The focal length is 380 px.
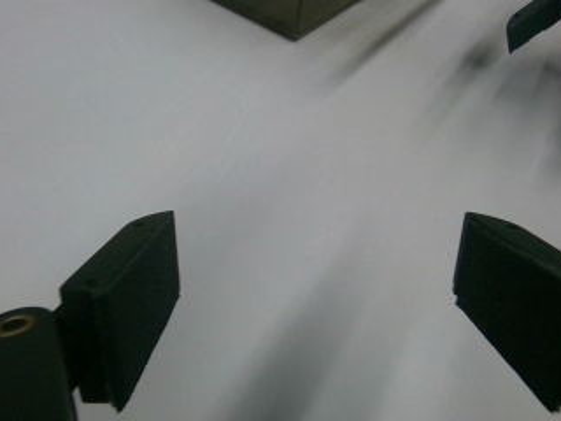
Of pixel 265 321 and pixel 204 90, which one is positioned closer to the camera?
pixel 265 321

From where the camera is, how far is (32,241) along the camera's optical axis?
0.542ft

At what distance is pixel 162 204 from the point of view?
18.2cm

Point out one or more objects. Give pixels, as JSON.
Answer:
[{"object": "box", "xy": [290, 13]}]

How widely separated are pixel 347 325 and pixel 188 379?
6.6 cm

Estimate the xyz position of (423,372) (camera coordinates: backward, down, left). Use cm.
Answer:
(-14.9, 6.4, -5.7)

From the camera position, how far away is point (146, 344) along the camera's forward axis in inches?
3.12

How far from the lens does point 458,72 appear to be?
10.85 inches

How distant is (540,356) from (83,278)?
0.09 metres

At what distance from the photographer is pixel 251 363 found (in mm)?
145

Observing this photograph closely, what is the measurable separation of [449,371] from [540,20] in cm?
23.3

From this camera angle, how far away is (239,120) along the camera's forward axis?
0.22 m

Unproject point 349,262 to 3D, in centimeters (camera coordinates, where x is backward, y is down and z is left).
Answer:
(-17.5, 2.4, -3.2)

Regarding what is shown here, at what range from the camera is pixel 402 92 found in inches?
10.03

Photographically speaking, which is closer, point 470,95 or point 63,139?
point 63,139

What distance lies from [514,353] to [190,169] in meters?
0.16

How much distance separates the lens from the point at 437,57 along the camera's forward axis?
28.5cm
